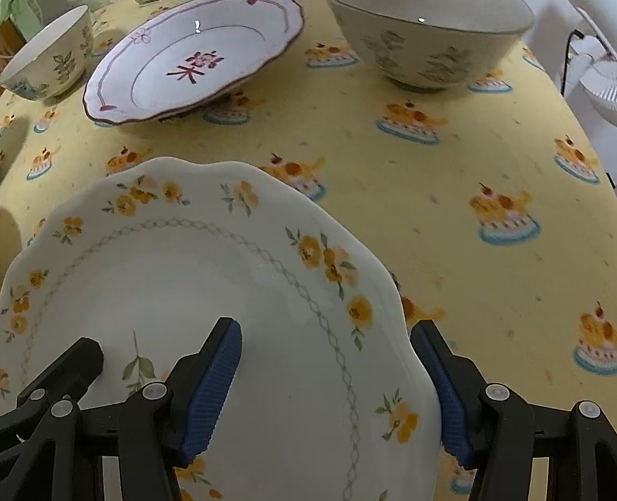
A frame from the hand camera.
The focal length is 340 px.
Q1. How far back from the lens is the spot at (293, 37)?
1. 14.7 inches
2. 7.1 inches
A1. 2. 7.1 inches

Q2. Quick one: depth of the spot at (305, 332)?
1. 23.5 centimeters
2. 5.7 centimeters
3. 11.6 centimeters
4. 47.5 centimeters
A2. 3. 11.6 centimeters

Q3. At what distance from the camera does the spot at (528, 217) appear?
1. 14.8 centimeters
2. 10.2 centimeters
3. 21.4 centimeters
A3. 1. 14.8 centimeters

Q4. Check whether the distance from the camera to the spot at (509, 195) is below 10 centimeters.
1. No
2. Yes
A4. 1. No

